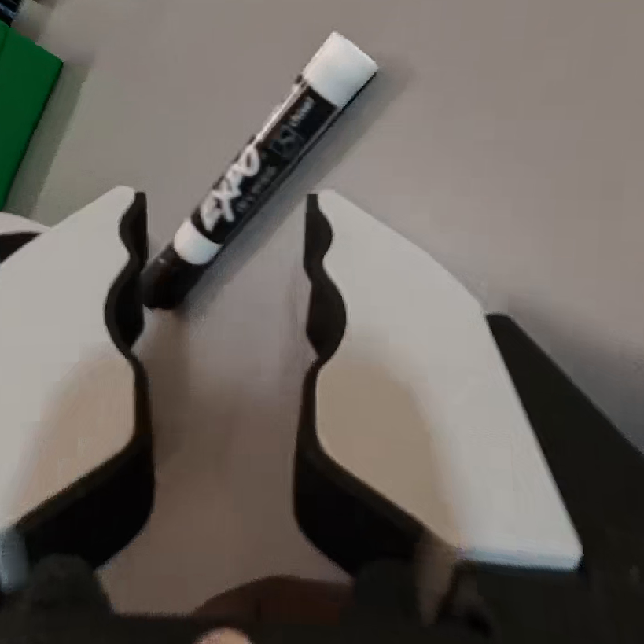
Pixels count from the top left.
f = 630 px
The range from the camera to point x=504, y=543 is 7cm.
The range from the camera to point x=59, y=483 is 7cm.
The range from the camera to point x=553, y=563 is 7cm.
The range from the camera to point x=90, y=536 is 7cm.
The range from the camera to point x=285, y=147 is 21cm.
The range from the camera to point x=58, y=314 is 9cm.
